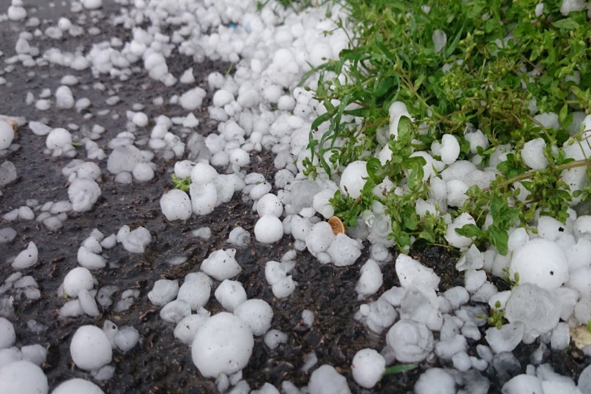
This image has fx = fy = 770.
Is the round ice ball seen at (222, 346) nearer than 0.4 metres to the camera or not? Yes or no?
Yes.
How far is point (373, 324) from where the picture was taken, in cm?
31.0 centimetres.
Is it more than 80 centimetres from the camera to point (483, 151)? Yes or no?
No.
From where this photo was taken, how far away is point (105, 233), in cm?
36.0 centimetres.
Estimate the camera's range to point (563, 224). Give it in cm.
32.7 centimetres.
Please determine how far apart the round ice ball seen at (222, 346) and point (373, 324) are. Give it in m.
0.061 metres.
